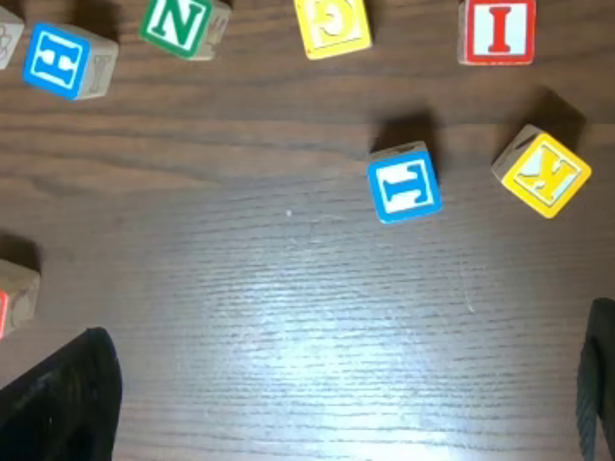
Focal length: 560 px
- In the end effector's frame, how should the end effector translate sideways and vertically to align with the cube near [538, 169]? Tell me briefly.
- The gripper should go 0.094 m right and 0.041 m down.
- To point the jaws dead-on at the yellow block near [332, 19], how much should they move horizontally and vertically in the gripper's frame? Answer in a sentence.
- It's 0.002 m left and 0.022 m up in the gripper's frame.
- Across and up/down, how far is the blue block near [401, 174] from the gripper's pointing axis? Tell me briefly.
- You'd move 0.031 m right and 0.046 m down.
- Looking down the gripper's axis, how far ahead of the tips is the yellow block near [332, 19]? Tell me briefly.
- Looks like 0.185 m.
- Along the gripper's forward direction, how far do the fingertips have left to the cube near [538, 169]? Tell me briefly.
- About 0.160 m, forward only.
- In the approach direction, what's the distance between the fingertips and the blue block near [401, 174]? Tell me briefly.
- Something like 0.164 m.
